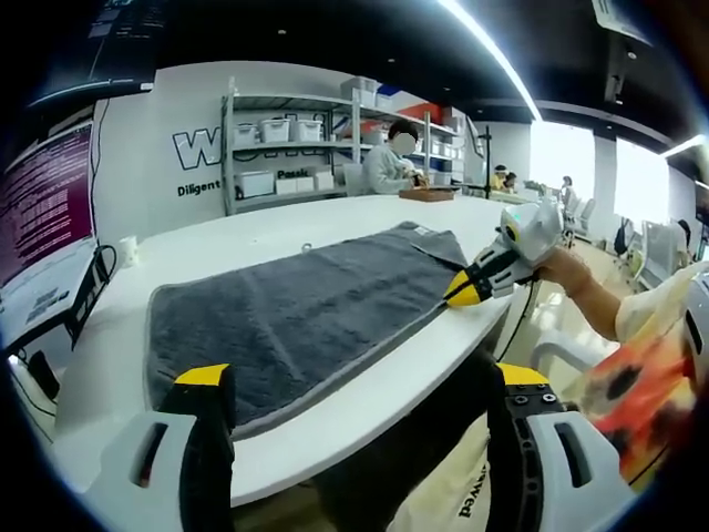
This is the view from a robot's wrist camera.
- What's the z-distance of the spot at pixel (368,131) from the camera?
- Approximately 306.1 centimeters
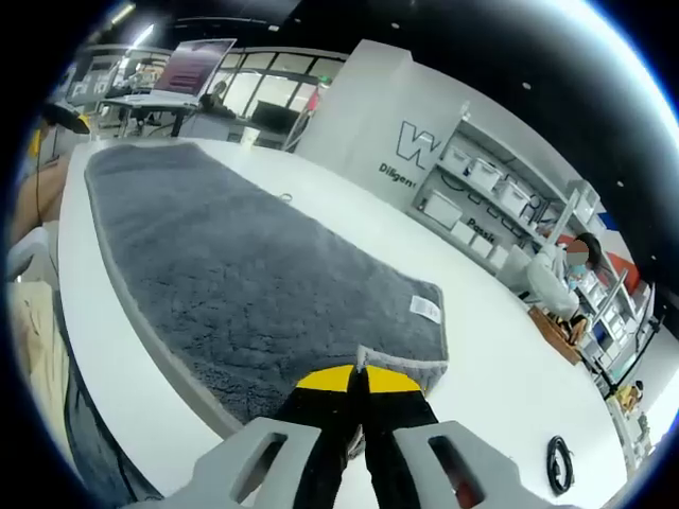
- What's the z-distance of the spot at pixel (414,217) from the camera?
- Approximately 232.2 centimeters
